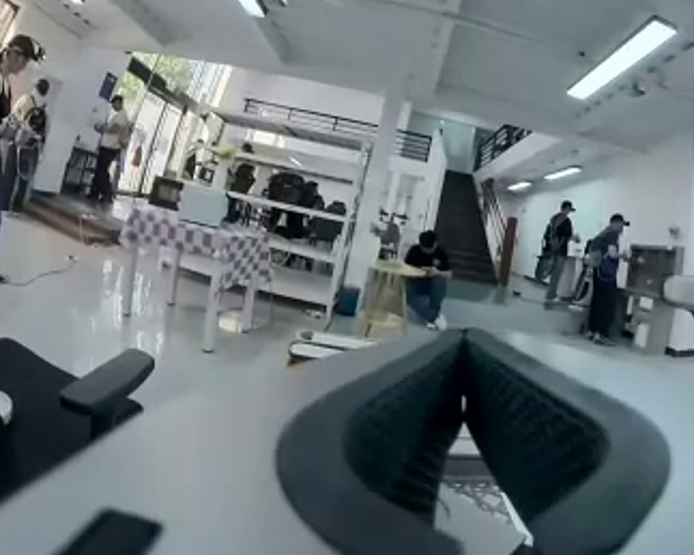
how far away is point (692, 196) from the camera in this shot 2.24m
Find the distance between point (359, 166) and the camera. 3.27m
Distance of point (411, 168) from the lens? 4.56m
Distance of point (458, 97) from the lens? 3.33m
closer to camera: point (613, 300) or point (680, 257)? point (680, 257)
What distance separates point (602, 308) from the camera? 3.31m
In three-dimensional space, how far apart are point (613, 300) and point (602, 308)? 0.18m
